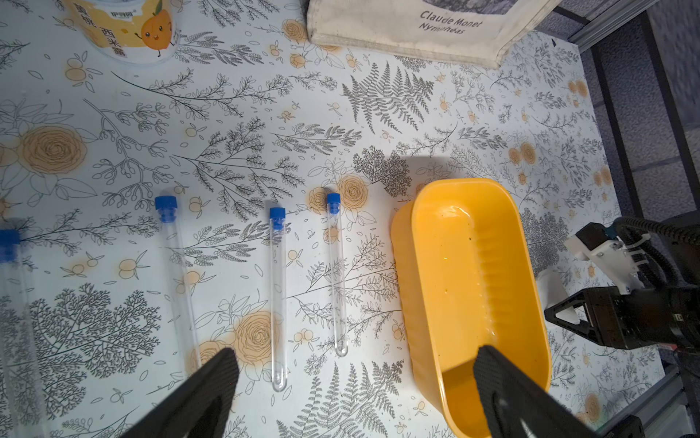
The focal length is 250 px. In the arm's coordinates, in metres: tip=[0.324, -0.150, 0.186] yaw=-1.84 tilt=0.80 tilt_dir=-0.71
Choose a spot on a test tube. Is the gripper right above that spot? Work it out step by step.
Test tube: at (336, 260)
Going straight down, the gripper lands at: (287, 311)
Offset right in the image ≈ 0.050 m
Offset up in the image ≈ 0.047 m
Image right, in the arm's axes = (cos(yaw), sin(yaw)) = (cos(-1.84), sin(-1.84)) = (-0.266, -0.964)
Image up, in the arm's axes = (-sin(yaw), cos(yaw)) = (0.964, -0.266)
Move = offset right * image right + offset up * image up = 0.050 * (-0.266, -0.964) + 0.047 * (0.964, -0.266) = (0.032, -0.061) m
Goal = tip + move = (0.324, -0.150) + (0.032, -0.061) = (0.356, -0.211) m
Distance to move = sqrt(0.032^2 + (-0.061)^2) = 0.069 m
Lined up (within 0.02 m)? 0.069 >= 0.02, so no
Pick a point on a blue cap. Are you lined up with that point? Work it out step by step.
Blue cap: at (334, 196)
Going straight down, the gripper lands at: (287, 311)
Offset right in the image ≈ 0.042 m
Offset up in the image ≈ 0.111 m
Image right, in the arm's axes = (cos(yaw), sin(yaw)) = (cos(-1.84), sin(-1.84)) = (-0.266, -0.964)
Image up, in the arm's axes = (-sin(yaw), cos(yaw)) = (0.964, -0.266)
Move = offset right * image right + offset up * image up = 0.042 * (-0.266, -0.964) + 0.111 * (0.964, -0.266) = (0.096, -0.070) m
Goal = tip + move = (0.324, -0.150) + (0.096, -0.070) = (0.420, -0.220) m
Distance to move = sqrt(0.096^2 + (-0.070)^2) = 0.119 m
Lined up (within 0.02 m)? 0.119 >= 0.02, so no
